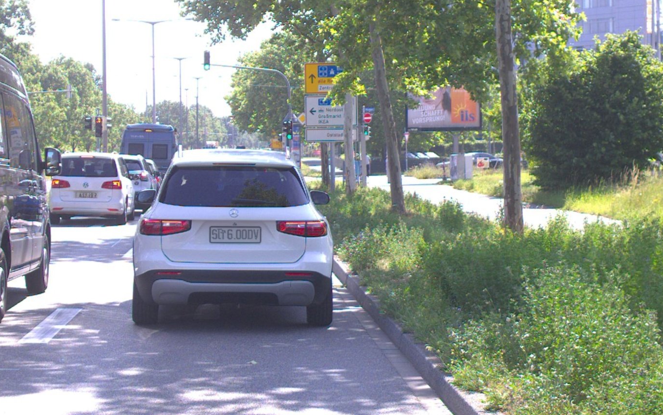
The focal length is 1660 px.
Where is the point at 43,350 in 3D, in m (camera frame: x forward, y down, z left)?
(13.26, 1.14, 2.30)

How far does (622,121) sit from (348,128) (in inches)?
515

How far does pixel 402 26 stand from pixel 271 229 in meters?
20.2

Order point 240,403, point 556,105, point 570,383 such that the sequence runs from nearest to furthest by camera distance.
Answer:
point 570,383, point 240,403, point 556,105

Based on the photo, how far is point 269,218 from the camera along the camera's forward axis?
47.2 ft

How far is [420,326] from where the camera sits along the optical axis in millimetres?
13864

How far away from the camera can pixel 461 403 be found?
10238mm

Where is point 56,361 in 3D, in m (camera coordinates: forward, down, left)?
(12.52, 1.16, 2.08)

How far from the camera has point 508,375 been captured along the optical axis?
10261 mm

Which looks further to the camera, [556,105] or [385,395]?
[556,105]

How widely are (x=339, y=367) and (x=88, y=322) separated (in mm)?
3589

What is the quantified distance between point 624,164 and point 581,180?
146 cm

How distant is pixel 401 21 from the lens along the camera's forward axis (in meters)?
33.7

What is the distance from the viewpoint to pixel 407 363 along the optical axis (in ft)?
41.7

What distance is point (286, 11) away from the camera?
53.0 metres

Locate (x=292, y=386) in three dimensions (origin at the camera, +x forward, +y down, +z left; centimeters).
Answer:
(1138, 121, 26)

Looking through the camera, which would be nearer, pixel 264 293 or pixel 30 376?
pixel 30 376

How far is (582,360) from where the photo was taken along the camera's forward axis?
8664 millimetres

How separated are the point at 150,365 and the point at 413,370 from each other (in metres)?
1.95

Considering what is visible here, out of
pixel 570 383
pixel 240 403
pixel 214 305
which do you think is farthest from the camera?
pixel 214 305

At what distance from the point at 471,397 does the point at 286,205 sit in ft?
15.7

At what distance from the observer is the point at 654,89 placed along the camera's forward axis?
51728 millimetres

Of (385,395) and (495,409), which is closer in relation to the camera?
(495,409)
